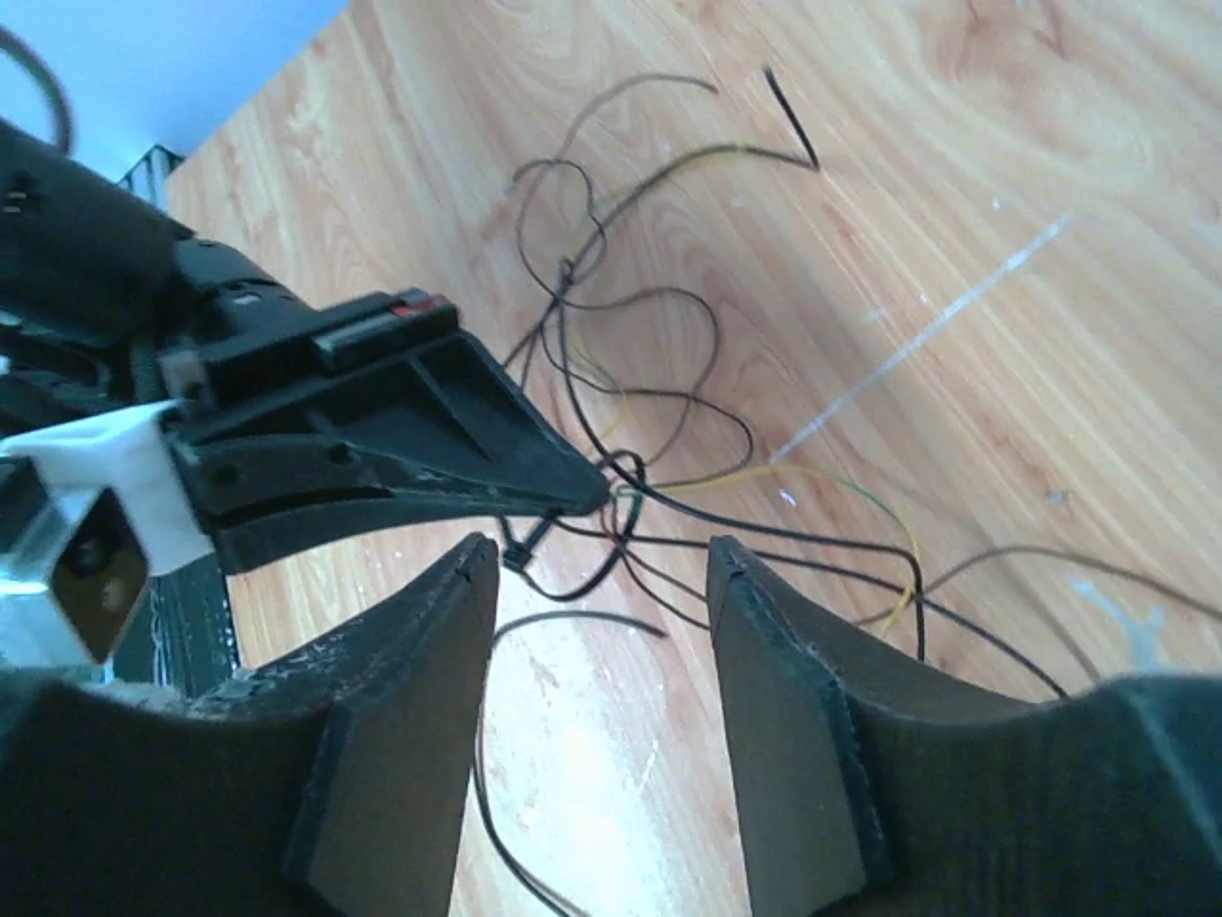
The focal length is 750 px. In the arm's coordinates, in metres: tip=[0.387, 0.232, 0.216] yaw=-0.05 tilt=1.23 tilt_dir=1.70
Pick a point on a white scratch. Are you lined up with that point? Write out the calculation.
White scratch: pixel (1051, 234)
Going straight down, the gripper lands at: (801, 631)
Gap right in the picture ~ 0.123 m
Gap up in the picture ~ 0.163 m
Picture right, in the arm's axes = (cos(yaw), sin(yaw)) = (cos(-0.05), sin(-0.05)) = (0.999, -0.050)
Picture up, in the arm's axes = (-sin(yaw), cos(yaw)) = (0.050, 0.999)
Move = gap right * picture right + gap up * picture up = 0.123 * (0.999, -0.050) + 0.163 * (0.050, 0.999) = (0.131, 0.157) m
Goal = tip + move = (0.387, 0.232) + (0.131, 0.157) = (0.518, 0.389) m
Distance to move = sqrt(0.131**2 + 0.157**2) = 0.204 m
Lined up (within 0.02 m)? 0.204 >= 0.02, so no
